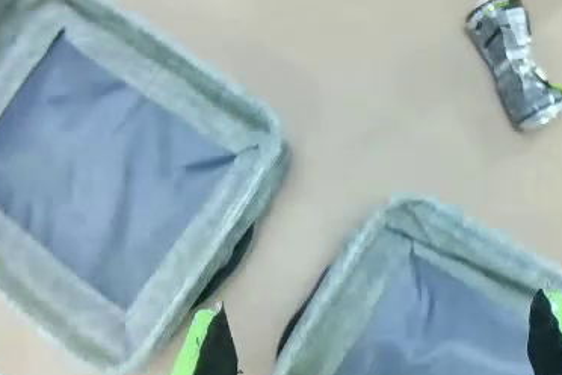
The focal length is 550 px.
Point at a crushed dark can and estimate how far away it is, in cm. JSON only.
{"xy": [499, 26], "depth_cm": 43.5}
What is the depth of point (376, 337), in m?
0.411
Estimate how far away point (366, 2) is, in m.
0.480
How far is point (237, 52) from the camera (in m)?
0.457
